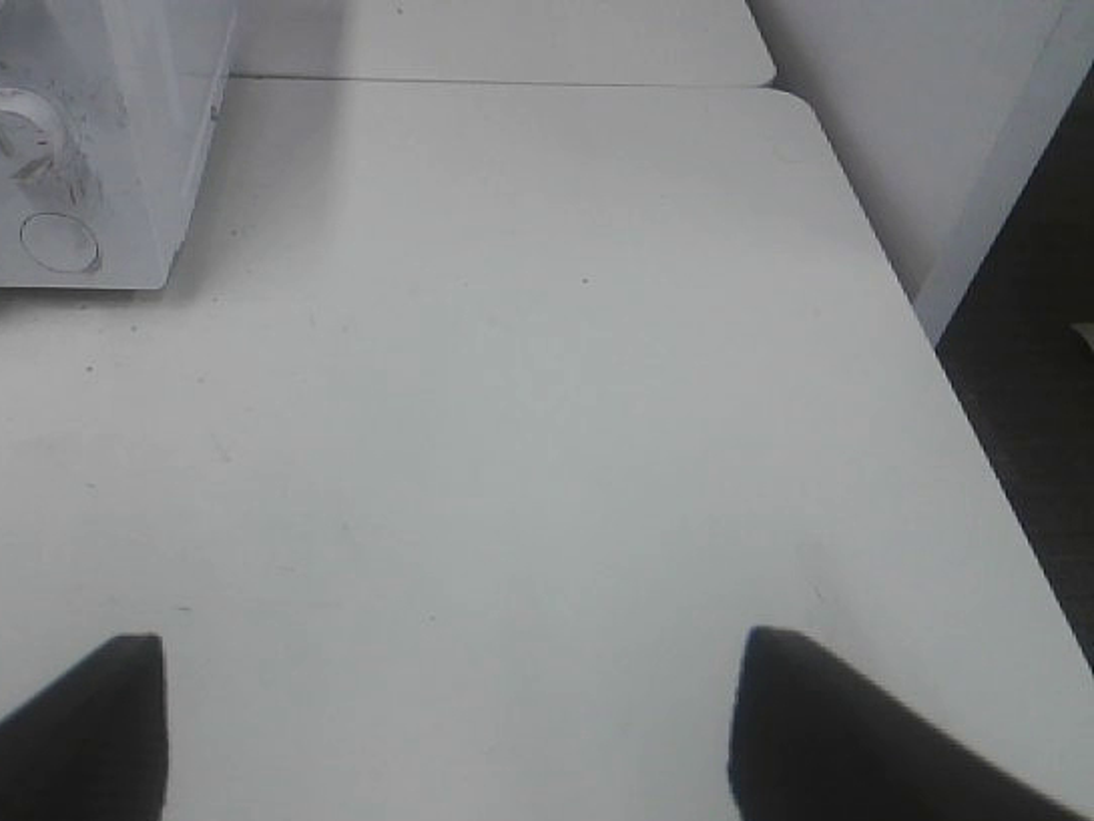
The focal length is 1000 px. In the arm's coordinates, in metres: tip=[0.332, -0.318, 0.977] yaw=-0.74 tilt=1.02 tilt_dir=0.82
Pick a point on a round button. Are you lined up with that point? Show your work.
Round button: pixel (61, 241)
Where the gripper would land if lowered vertically: below the image
Offset right in the image ~ -0.176 m
Offset up in the image ~ 0.327 m
Image right, in the arm's axes = (cos(yaw), sin(yaw)) = (cos(-0.74), sin(-0.74)) = (0.738, -0.674)
Image up, in the arm's axes = (-sin(yaw), cos(yaw)) = (0.674, 0.738)
Move = offset right * image right + offset up * image up = -0.176 * (0.738, -0.674) + 0.327 * (0.674, 0.738) = (0.091, 0.360) m
Target = tip + move = (0.332, -0.318) + (0.091, 0.360) = (0.423, 0.042) m
Distance to move = sqrt(0.091**2 + 0.360**2) = 0.371 m
Lined up (within 0.02 m)? 0.371 >= 0.02, so no
